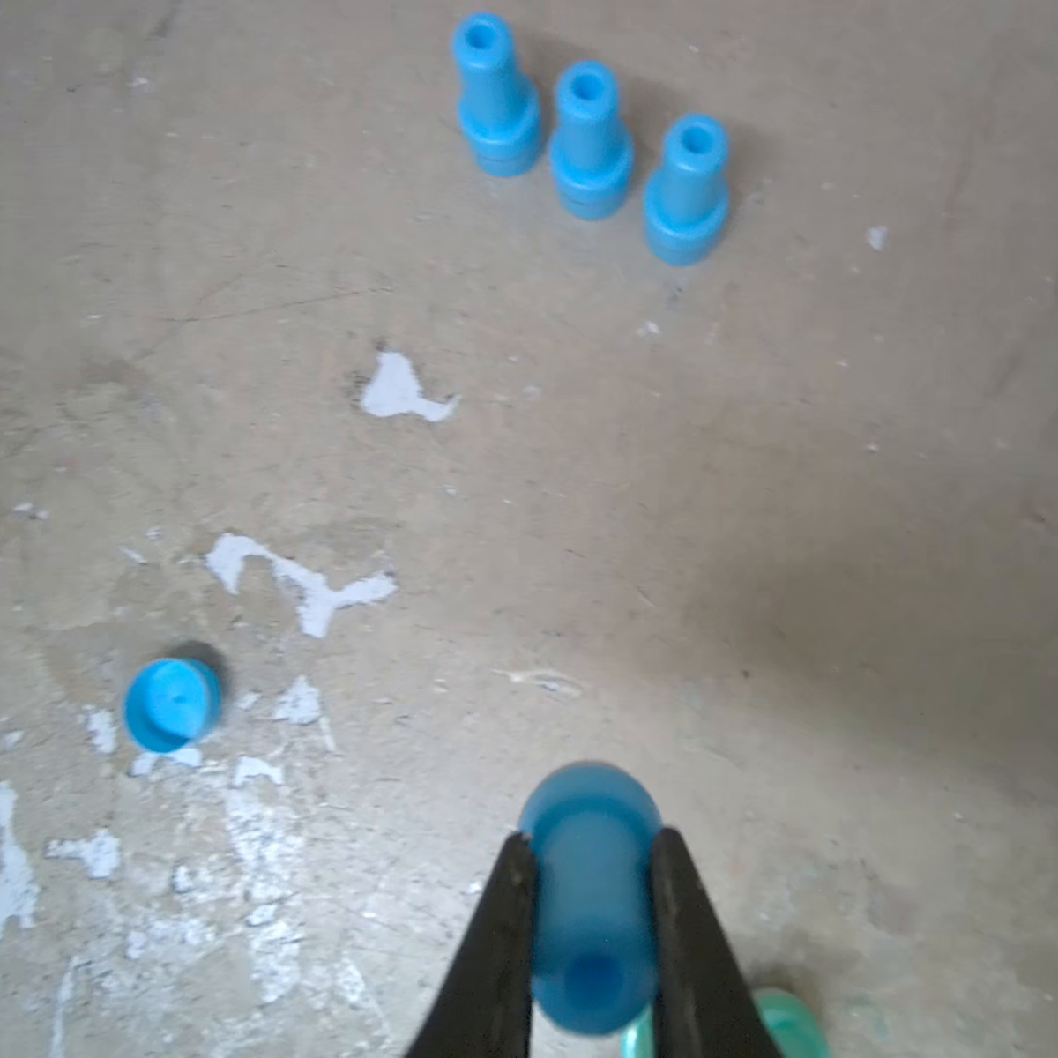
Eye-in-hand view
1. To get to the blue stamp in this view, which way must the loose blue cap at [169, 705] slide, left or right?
right
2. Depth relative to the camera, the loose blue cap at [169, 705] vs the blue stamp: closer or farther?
farther
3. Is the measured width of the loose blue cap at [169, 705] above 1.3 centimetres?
Yes
